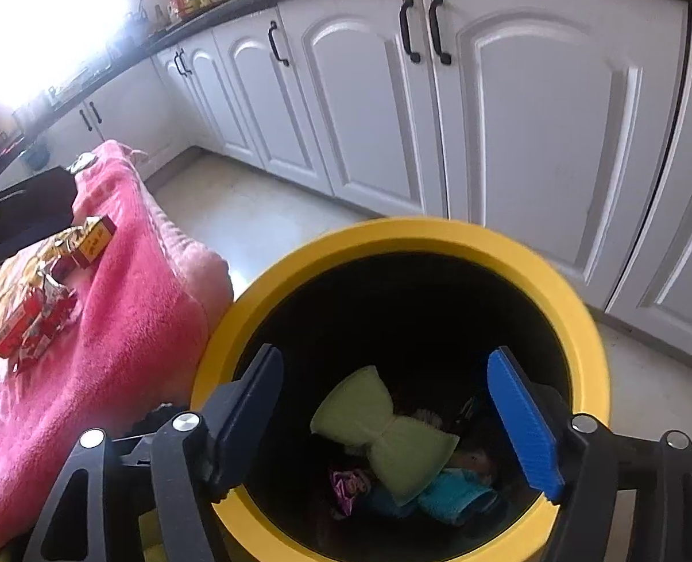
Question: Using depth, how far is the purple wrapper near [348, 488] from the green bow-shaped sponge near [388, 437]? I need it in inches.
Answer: 2.9

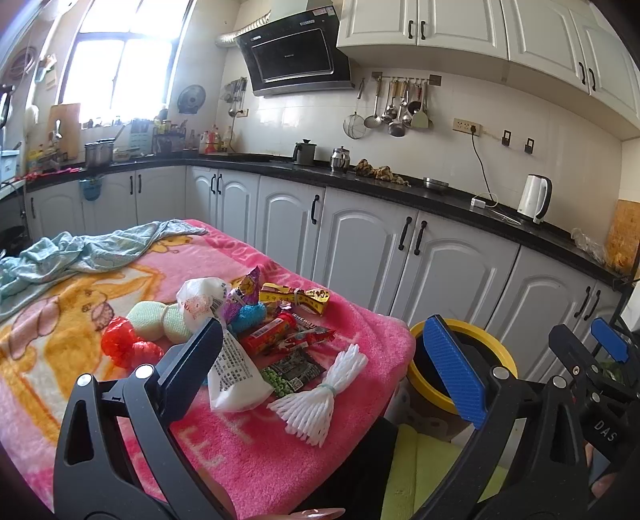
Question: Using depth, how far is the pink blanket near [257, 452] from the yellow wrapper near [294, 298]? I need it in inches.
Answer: 10.5

